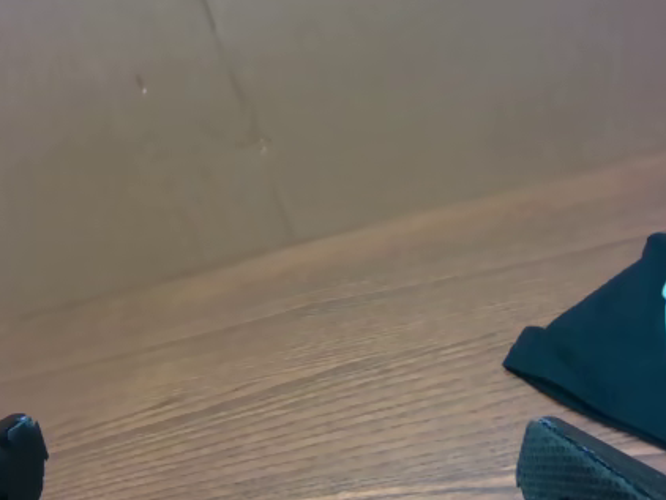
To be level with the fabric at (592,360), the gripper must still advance 8 in.
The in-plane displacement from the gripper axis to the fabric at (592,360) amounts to 8 in right and 5 in down.
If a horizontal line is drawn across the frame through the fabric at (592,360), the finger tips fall below it.
